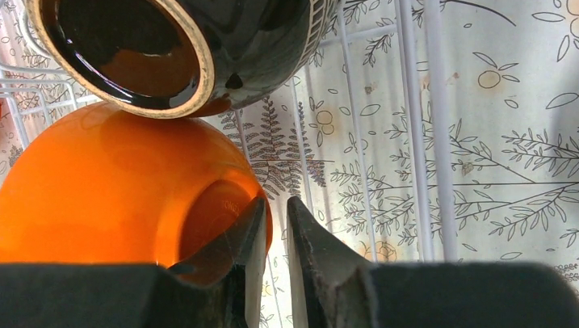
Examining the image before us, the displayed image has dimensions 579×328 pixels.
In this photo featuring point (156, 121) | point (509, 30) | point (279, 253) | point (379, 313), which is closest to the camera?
point (379, 313)

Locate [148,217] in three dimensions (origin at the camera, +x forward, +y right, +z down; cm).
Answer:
(10.9, -4.5, 1.7)

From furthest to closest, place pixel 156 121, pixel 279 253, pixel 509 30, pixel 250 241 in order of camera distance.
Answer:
pixel 279 253
pixel 509 30
pixel 156 121
pixel 250 241

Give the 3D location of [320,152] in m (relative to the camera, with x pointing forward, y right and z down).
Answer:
(0.196, 0.017, -0.007)

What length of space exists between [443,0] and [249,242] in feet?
0.452

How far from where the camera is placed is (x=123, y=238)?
4.21 inches

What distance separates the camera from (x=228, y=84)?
102mm

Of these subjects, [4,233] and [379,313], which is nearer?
[379,313]

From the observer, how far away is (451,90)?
0.538 feet

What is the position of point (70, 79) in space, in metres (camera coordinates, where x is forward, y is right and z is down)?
(0.252, -0.163, -0.063)

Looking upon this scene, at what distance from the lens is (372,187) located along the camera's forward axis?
0.623 ft

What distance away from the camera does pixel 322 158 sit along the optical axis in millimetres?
196

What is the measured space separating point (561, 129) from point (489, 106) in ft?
0.098

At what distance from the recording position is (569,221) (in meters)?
0.161

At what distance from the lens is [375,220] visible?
19.4 cm

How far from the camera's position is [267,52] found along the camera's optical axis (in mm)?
101

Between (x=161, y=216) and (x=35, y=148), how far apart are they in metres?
0.056

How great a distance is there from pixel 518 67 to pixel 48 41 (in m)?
0.179

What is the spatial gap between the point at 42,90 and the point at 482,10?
0.989 ft

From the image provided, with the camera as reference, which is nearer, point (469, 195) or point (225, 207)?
point (225, 207)

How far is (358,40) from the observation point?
17.3cm

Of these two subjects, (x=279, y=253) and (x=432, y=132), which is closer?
(x=432, y=132)

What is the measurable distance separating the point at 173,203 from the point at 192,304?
0.238ft
